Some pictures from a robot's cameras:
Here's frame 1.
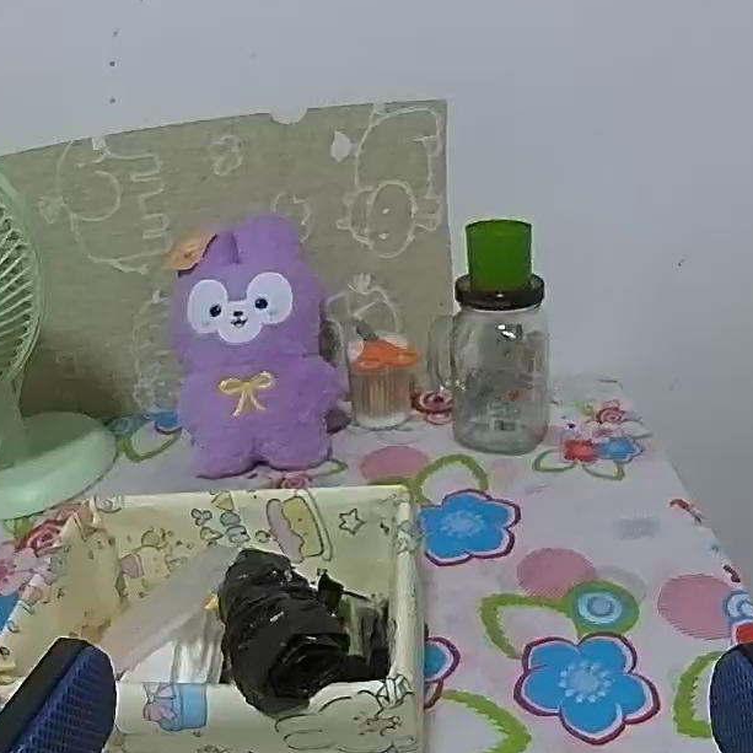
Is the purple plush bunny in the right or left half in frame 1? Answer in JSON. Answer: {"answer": "left"}
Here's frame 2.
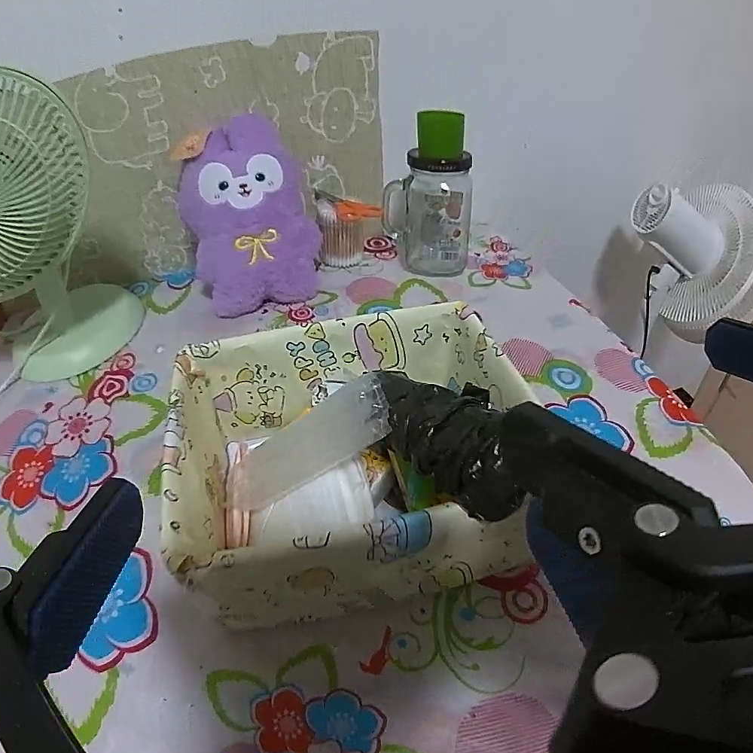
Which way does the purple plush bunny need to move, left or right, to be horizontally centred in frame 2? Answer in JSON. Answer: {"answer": "right"}
